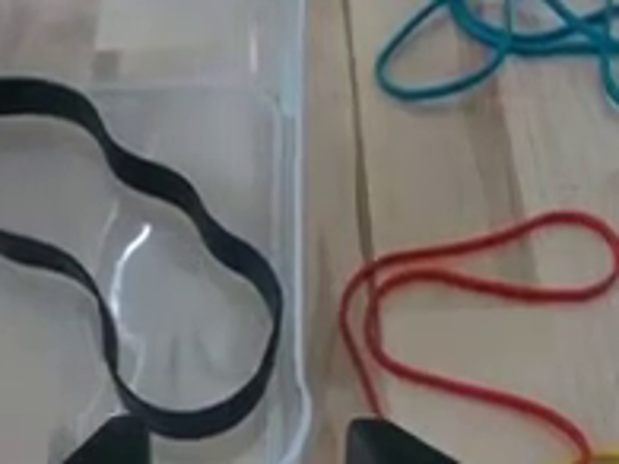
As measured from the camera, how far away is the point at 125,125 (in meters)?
0.33

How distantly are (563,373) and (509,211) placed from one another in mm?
54

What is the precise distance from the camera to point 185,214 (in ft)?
1.00

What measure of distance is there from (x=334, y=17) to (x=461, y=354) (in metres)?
0.14

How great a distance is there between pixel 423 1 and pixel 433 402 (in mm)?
152

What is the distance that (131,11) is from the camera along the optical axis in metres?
0.36

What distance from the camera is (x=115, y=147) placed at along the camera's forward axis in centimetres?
30.7

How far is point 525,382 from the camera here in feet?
0.90

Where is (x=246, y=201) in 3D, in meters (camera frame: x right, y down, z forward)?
(-0.020, -0.009, 0.310)

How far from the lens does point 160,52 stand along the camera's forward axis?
350mm

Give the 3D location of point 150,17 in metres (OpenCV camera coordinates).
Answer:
(-0.057, -0.075, 0.360)

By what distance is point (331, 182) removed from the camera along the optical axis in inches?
12.39

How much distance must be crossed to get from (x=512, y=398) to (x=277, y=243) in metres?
0.08

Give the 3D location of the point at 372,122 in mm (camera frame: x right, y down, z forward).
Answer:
(18, -34, 328)

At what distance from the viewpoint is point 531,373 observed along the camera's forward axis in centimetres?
27.4

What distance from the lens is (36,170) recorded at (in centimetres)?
31.6

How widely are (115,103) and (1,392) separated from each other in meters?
0.11
